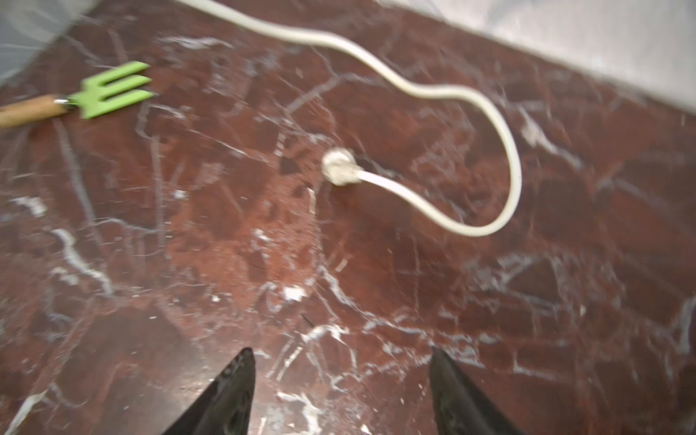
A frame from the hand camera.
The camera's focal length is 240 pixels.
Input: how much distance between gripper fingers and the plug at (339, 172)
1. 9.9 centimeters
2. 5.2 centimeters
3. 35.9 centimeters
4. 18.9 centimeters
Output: 4
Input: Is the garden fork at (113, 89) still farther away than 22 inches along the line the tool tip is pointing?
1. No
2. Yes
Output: 1
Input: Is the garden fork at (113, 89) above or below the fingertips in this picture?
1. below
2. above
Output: 2
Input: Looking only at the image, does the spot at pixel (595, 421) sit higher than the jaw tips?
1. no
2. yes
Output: 1
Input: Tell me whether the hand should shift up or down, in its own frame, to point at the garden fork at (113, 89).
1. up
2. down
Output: 1
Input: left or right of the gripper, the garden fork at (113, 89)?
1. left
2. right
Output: 1
